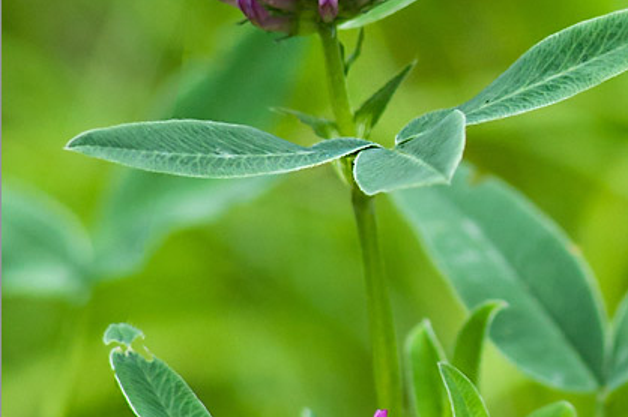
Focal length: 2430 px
<question>The green foliage located at column 208, row 149 closer than the point at column 250, row 57?
1: No
2: Yes</question>
<answer>2: Yes</answer>
<question>How far off is the point at column 295, row 11 from whoever took this picture?
1: 0.536 m
2: 0.268 m</question>
<answer>2: 0.268 m</answer>
<question>how far away is the point at column 464, row 260 from the camera in this shot
1: 0.654 m
2: 0.325 m
3: 1.317 m</question>
<answer>2: 0.325 m</answer>
<question>Estimate the real-world distance between the green foliage located at column 208, row 149 and the point at column 295, row 11.
1: 0.024 m
2: 0.040 m</question>
<answer>1: 0.024 m</answer>
